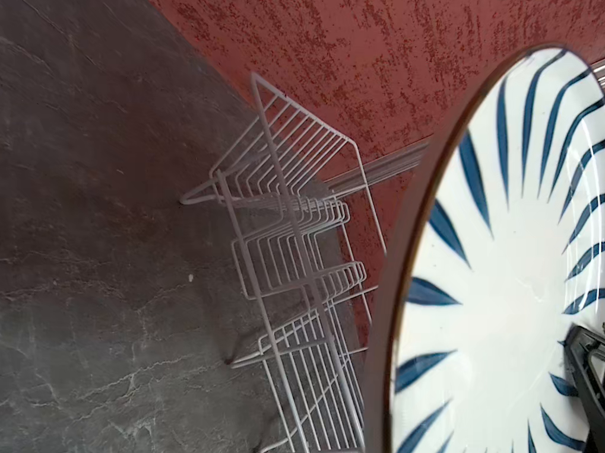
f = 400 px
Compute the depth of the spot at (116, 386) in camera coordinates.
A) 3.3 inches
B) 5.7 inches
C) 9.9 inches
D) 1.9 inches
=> C
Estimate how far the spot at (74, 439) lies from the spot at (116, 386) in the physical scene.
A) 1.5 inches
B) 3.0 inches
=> A
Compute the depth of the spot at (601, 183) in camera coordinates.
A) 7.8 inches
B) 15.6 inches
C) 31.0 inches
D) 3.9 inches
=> A
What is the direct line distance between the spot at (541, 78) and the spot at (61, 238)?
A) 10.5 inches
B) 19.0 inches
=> A
